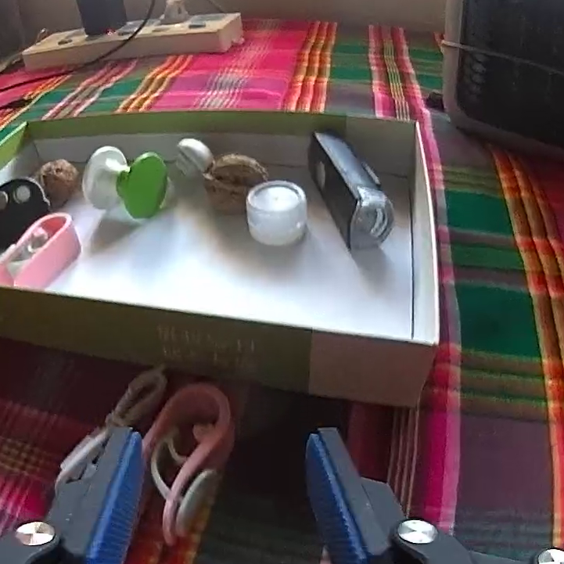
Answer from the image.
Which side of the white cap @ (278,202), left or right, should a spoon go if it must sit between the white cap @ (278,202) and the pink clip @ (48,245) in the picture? left
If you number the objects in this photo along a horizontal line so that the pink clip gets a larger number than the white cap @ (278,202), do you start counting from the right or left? right
